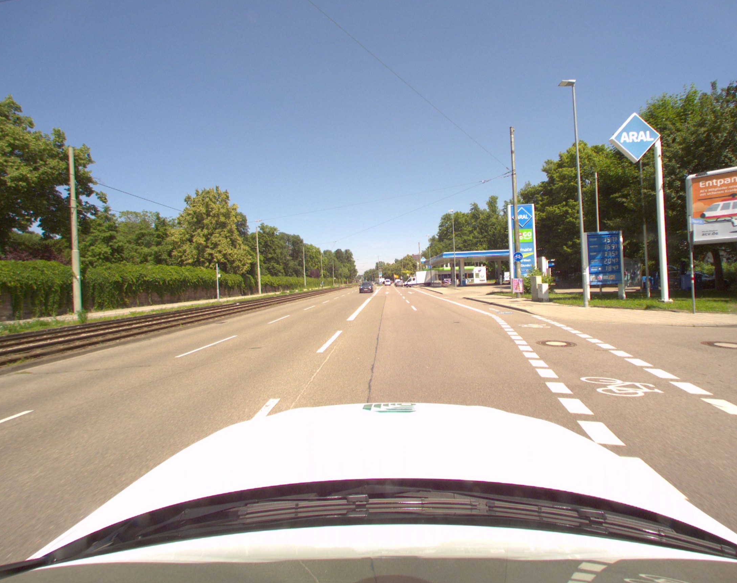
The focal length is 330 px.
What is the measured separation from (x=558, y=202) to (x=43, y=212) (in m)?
43.7

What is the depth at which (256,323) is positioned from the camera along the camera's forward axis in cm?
1326

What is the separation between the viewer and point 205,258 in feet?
149

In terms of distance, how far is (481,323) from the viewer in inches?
439

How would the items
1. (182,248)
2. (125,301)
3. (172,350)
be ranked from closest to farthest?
(172,350)
(125,301)
(182,248)

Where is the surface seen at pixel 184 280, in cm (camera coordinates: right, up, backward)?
(-1788, 110, -3312)

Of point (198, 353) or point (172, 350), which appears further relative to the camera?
point (172, 350)

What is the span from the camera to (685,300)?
43.1ft

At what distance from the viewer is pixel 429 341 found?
25.9 feet

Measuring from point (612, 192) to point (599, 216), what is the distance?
3.01 m

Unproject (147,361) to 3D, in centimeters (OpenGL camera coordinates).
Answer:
(-456, -141, -712)

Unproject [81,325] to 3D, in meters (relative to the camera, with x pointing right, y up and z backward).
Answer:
(-12.82, -1.47, -15.48)

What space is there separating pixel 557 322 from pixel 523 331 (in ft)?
8.17

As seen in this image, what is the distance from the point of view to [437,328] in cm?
1011

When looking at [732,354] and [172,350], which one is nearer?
[732,354]

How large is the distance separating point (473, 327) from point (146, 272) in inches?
1116

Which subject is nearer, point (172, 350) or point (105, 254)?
point (172, 350)

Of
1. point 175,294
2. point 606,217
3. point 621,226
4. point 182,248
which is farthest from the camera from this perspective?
point 182,248

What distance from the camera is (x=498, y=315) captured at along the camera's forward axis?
13.5m

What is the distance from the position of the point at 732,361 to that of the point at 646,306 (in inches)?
330

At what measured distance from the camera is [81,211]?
23573mm

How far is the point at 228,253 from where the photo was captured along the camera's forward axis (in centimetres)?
4486

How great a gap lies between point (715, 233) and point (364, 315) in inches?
576
